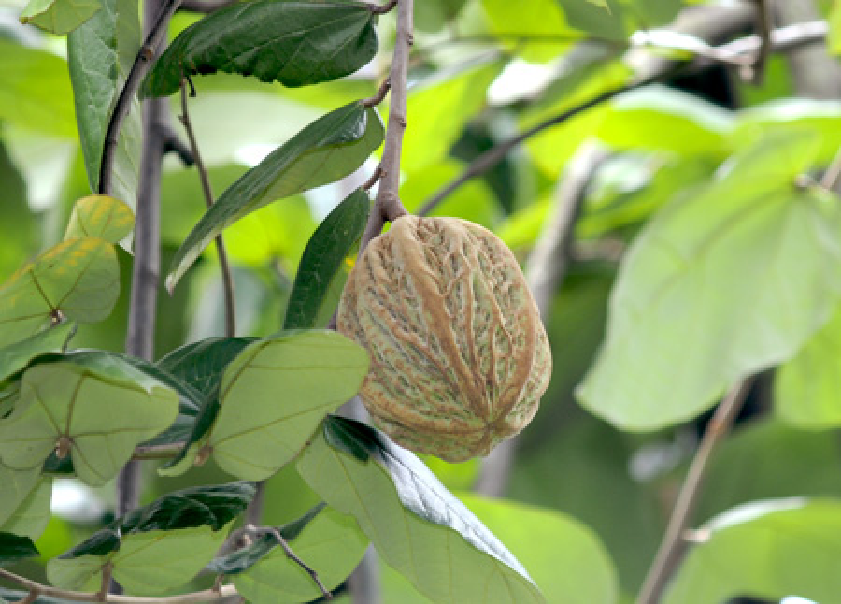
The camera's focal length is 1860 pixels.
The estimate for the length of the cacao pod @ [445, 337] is 13.7cm.
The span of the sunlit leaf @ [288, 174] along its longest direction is 14.9cm.
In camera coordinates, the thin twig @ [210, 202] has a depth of 122.6cm.
